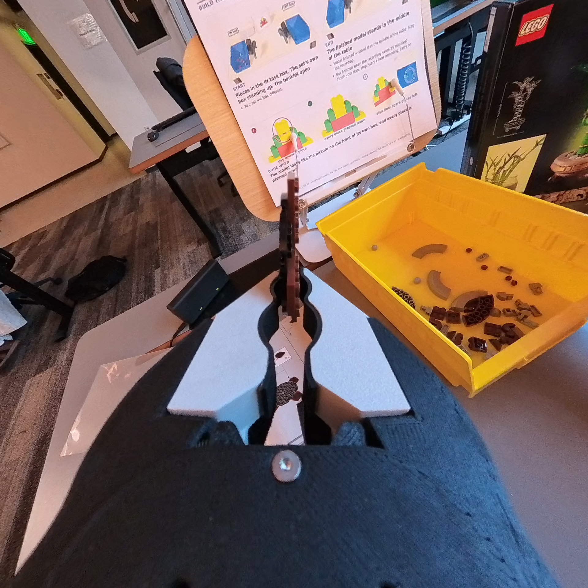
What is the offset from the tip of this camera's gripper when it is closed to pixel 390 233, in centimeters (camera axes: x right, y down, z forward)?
(18.4, -10.1, 31.6)

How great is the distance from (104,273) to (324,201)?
1.94 meters

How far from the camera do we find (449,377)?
28.8 cm

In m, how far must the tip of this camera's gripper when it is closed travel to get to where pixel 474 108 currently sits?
0.42

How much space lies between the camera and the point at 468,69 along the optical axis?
1668 mm

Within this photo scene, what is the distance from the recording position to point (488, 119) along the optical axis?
13.02 inches

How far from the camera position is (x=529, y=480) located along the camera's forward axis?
0.747 feet

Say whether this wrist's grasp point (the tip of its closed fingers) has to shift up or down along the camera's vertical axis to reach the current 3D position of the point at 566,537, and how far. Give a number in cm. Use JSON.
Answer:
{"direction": "down", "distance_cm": 21.4}

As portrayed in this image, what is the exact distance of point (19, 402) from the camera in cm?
156.7

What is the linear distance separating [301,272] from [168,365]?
75mm

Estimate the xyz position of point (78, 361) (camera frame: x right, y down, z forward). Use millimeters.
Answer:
(-455, 143, 521)

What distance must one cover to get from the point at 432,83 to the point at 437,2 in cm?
220.4

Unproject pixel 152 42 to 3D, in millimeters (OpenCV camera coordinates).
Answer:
(-1698, -3020, 2958)

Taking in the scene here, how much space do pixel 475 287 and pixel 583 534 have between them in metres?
0.26

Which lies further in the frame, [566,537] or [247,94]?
[247,94]

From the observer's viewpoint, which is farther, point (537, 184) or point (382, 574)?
point (537, 184)

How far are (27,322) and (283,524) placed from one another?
123.29 inches

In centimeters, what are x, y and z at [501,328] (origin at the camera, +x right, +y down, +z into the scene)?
(25.9, 4.3, 30.8)

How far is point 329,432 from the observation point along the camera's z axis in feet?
0.99

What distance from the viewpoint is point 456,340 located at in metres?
0.31

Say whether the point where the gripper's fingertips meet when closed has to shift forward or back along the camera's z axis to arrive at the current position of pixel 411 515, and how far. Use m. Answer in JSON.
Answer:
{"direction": "back", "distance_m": 0.109}

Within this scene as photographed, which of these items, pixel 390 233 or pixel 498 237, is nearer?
pixel 498 237

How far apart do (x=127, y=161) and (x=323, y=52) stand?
557.5 cm

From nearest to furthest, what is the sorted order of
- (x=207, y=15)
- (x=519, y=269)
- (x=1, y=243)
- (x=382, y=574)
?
1. (x=382, y=574)
2. (x=207, y=15)
3. (x=519, y=269)
4. (x=1, y=243)

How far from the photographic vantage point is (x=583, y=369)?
264 millimetres

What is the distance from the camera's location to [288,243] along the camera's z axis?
0.11 meters

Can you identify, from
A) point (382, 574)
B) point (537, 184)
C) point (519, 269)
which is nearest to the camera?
point (382, 574)
